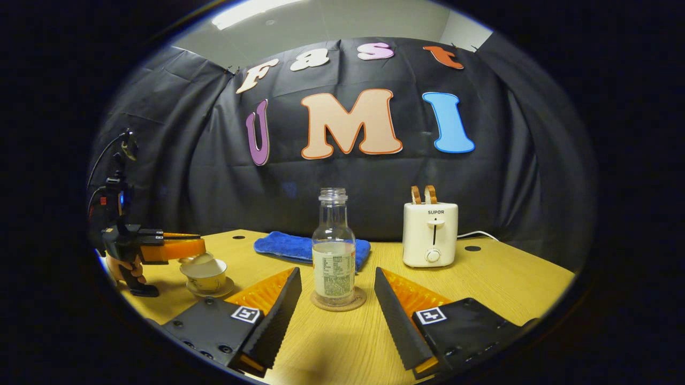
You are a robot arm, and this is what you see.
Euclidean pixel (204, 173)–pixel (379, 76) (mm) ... 1176
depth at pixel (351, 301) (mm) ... 220
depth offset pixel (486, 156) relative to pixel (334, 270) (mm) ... 243
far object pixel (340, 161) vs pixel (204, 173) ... pixel (204, 173)
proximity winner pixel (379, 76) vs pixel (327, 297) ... pixel (327, 297)
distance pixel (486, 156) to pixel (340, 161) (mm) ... 563
